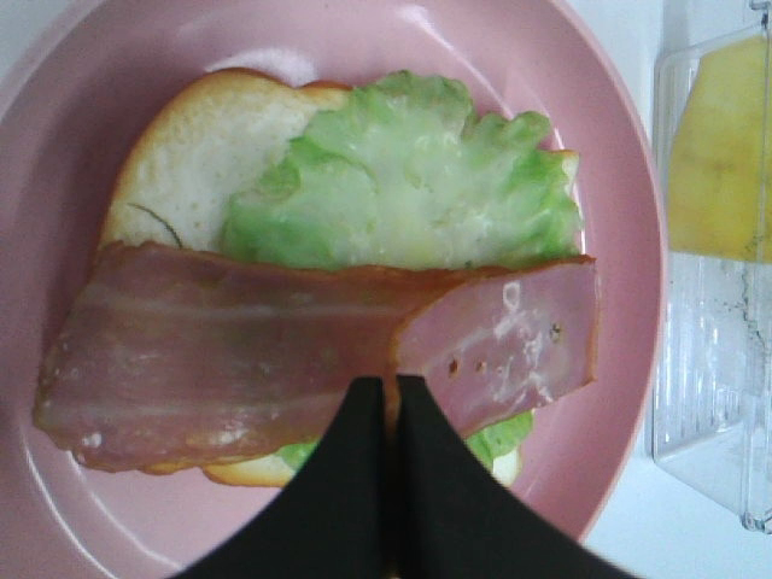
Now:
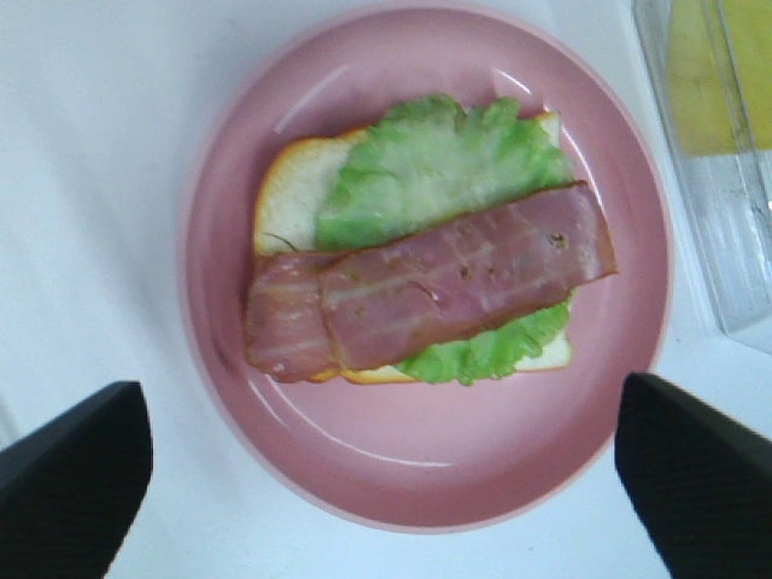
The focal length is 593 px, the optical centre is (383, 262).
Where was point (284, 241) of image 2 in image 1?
[164, 226]
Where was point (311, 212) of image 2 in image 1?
[226, 191]
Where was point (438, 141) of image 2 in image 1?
[437, 141]
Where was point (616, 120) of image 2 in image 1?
[641, 184]
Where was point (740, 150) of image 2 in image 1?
[757, 259]
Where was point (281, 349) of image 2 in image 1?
[106, 410]
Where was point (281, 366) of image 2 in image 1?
[97, 438]
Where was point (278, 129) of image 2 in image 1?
[199, 41]
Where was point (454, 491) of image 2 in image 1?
out of view
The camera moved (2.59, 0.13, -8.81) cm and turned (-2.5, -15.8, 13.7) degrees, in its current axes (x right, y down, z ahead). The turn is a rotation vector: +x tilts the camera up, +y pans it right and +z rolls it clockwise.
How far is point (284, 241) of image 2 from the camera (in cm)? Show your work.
In image 1: (164, 226)
Lens distortion: small
Corrected for the turn = (164, 226) rotated by (2.5, 15.8, -13.7) degrees = (330, 234)
Shift in x = 330 - 284 = 46 px
Pixels from centre = 330 - 383 = -53 px
Depth = (focal length * move right - pixels from centre * move ahead) / shift = (593 * 2.59 - (-53) * (-8.81)) / 46 = (1535.87 - 466.93) / 46 = 1068.94 / 46 = 23.2 cm
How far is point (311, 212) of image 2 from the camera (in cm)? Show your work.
In image 1: (226, 191)
Lens distortion: small
Corrected for the turn = (226, 191) rotated by (2.5, 15.8, -13.7) degrees = (376, 187)
Shift in x = 376 - 311 = 65 px
Pixels from centre = 376 - 383 = -7 px
Depth = (focal length * move right - pixels from centre * move ahead) / shift = (593 * 2.59 - (-7) * (-8.81)) / 65 = (1535.87 - 61.67) / 65 = 1474.2 / 65 = 22.7 cm
